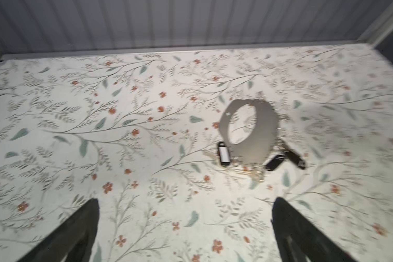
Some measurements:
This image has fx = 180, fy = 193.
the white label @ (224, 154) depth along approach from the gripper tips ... 0.21 m.
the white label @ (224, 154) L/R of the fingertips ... Right.
